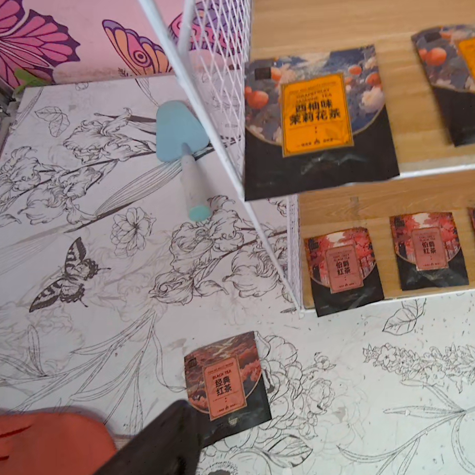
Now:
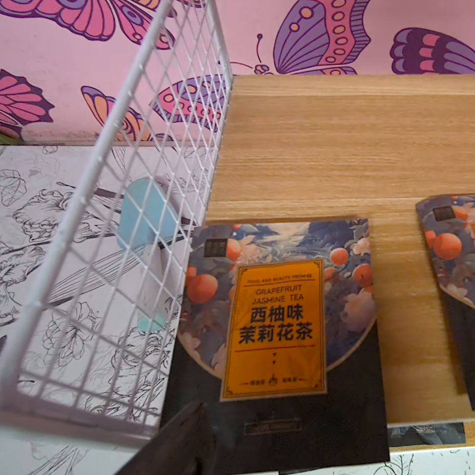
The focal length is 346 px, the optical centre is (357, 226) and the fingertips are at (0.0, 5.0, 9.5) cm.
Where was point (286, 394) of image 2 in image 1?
[327, 148]
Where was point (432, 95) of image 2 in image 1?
out of view
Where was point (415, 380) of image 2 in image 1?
[416, 140]
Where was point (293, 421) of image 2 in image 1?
[333, 163]
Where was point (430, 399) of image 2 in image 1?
[426, 149]
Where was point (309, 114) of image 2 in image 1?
out of view
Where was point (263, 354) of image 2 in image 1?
[308, 128]
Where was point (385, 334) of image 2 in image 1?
[393, 116]
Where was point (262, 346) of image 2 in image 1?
[306, 124]
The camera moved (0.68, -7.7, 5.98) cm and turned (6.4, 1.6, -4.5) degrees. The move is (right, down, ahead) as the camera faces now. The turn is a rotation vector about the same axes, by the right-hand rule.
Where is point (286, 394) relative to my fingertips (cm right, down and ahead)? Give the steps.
Match in image 1: (327, 148)
Lens distortion: small, but non-square pixels can throw off triangulation
Estimated depth ≈ 12.8 cm
Right of the camera ≈ -2.6 cm
Down from the camera ≈ 5.8 cm
From the fingertips = (right, down, depth) - fingertips = (-2.6, 5.8, 12.8) - (0.0, 5.0, 9.5) = (-2.6, 0.8, 3.3) cm
Between the fingers? no
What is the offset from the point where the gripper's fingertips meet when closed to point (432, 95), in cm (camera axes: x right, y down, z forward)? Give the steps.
Match in image 1: out of view, so can't triangulate
Estimated depth ≈ 22.3 cm
Right of the camera ≈ 4.9 cm
Down from the camera ≈ -7.9 cm
From the fingertips = (right, down, depth) - fingertips = (4.9, -7.9, 22.3) - (0.0, 5.0, 9.5) = (4.9, -12.9, 12.8) cm
Between the fingers? no
